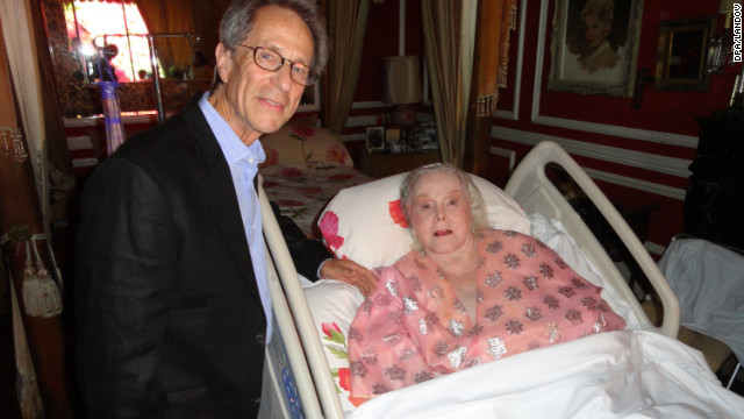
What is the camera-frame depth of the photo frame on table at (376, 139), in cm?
464.5
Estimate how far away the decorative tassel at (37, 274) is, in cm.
176.9
